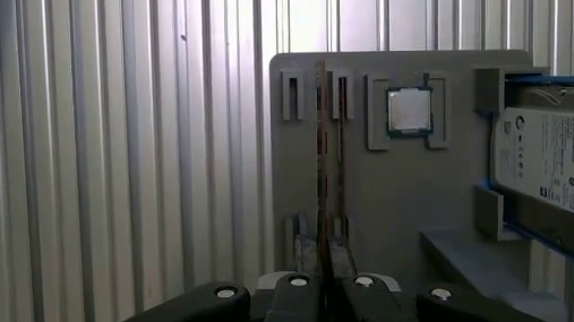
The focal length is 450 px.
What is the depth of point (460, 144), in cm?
35.0
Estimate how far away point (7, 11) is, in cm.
33.6
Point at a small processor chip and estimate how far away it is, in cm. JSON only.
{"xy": [410, 111], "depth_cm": 33.6}
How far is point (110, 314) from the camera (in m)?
0.352
